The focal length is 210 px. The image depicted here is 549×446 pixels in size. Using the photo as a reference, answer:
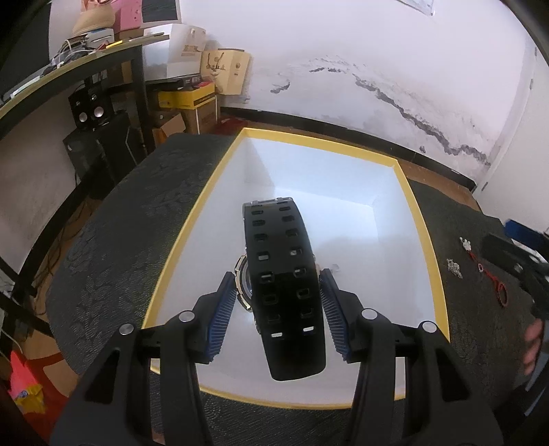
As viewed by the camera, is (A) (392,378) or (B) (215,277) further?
(B) (215,277)

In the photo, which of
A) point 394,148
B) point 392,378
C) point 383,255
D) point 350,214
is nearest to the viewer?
point 392,378

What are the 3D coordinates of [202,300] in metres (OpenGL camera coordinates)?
(-0.034, -0.037, -0.090)

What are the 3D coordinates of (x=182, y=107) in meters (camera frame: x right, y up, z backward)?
(-0.532, 0.657, -0.993)

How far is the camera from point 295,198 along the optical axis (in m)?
0.35

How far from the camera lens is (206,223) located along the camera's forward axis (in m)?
0.21

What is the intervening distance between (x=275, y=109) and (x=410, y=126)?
106.2 centimetres

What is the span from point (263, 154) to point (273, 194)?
0.07m

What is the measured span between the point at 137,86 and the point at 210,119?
0.71 metres

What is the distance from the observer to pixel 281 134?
28.3 centimetres

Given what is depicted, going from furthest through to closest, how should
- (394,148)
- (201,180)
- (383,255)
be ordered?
(394,148) → (201,180) → (383,255)

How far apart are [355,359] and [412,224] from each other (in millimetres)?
209

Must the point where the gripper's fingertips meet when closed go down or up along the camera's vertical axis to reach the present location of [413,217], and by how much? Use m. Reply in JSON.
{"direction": "up", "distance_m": 0.041}

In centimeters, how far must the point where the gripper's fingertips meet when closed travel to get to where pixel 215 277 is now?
13.8

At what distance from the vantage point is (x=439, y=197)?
0.43m

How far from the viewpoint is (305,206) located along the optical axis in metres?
0.34

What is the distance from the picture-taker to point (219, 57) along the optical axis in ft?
3.47

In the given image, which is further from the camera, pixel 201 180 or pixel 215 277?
pixel 201 180

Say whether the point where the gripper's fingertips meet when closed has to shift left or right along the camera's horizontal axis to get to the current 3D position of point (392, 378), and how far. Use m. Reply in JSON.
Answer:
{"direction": "right", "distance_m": 0.036}

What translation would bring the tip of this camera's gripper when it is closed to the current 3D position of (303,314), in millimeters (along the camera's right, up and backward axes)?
(14, -10, 37)

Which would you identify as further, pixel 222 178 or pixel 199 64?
pixel 199 64

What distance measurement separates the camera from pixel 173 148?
429mm

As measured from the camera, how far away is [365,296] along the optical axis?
0.25 m

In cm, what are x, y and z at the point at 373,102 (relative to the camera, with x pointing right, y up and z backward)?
(70.7, 86.2, -122.3)

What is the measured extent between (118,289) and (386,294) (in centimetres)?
36.1

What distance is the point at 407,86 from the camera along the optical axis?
103.8 centimetres

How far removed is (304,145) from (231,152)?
4.22 inches
